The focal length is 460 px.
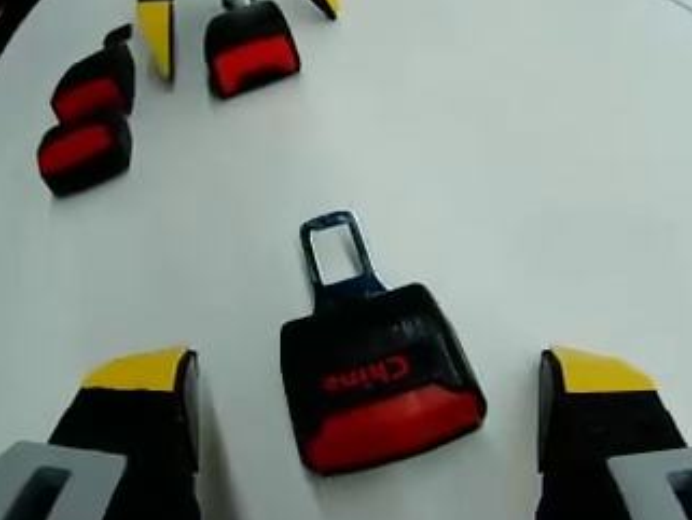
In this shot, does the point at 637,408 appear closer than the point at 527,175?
Yes

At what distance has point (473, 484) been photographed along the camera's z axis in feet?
0.384

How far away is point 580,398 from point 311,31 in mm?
263

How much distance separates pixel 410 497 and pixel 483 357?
49mm

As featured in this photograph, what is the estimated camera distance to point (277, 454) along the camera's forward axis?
0.133 meters

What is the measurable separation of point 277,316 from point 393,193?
0.067 m

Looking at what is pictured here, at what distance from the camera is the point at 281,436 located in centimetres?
13.6

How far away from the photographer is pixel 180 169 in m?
0.213

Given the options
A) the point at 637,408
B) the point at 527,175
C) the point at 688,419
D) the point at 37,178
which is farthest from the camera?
the point at 37,178

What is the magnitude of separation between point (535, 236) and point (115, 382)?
0.465 ft

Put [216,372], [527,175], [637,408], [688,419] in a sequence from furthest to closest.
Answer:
[527,175], [216,372], [688,419], [637,408]

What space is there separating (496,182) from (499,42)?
106 millimetres

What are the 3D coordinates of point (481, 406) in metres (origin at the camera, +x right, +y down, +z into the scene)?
(0.035, 0.040, 0.112)

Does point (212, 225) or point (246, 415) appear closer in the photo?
point (246, 415)

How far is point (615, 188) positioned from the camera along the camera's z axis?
0.159m

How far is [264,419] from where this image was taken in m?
0.139

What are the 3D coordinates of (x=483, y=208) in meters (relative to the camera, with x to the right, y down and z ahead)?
(0.053, -0.018, 0.168)

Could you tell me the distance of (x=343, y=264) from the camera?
0.546 ft

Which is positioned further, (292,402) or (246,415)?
(246,415)

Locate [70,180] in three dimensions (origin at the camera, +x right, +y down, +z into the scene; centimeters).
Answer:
(-14.6, -3.5, 20.8)

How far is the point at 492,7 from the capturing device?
0.807ft

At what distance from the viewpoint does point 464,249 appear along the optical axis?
160mm

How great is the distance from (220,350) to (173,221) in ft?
0.229
